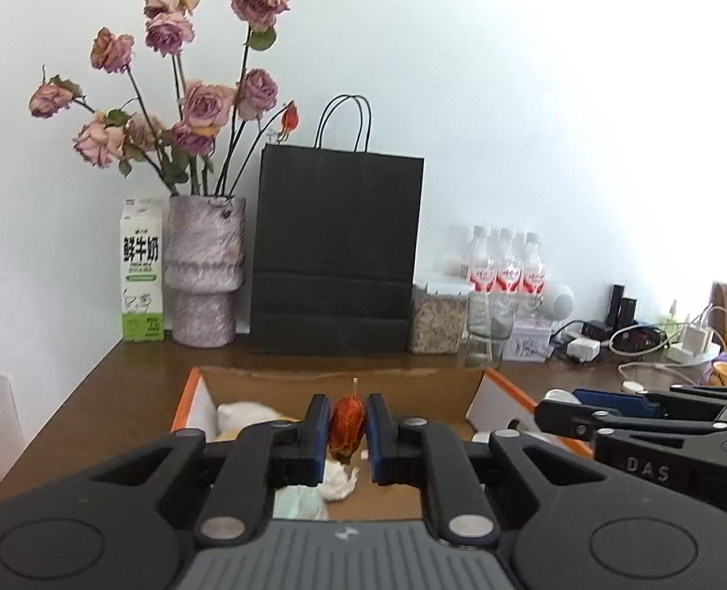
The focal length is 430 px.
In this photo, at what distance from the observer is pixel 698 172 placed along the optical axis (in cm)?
88.6

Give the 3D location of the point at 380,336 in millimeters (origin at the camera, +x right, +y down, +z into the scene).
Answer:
(27, 67, 683)

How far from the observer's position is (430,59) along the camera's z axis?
0.705 meters

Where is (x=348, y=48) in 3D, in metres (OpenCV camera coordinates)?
(-0.024, -0.445, 0.674)

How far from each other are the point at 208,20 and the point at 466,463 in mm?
810

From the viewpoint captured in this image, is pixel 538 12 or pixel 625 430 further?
pixel 538 12

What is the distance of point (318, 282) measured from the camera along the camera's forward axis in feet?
2.134

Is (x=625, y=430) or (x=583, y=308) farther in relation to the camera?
(x=583, y=308)

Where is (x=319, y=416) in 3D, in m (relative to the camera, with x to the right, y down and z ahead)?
(-0.012, 0.034, 0.115)

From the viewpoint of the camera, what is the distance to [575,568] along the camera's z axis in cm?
4.5

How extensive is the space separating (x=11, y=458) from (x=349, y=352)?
0.883 meters

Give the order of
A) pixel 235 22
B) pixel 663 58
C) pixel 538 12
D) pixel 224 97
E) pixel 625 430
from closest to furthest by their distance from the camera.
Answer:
1. pixel 625 430
2. pixel 224 97
3. pixel 235 22
4. pixel 538 12
5. pixel 663 58

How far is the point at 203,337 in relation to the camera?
638 mm

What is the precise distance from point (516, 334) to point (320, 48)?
2.023 ft

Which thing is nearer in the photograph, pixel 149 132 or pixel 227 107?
pixel 227 107

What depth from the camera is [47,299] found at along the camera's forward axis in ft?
2.179

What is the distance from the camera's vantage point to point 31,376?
686mm

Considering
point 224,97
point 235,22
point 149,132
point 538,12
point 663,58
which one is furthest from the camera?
point 663,58

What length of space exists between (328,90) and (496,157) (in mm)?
343

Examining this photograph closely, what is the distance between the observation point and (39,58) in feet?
1.803

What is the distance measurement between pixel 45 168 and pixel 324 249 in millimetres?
568

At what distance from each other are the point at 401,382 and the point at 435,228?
40.2 cm

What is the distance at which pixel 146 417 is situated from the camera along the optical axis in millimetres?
416
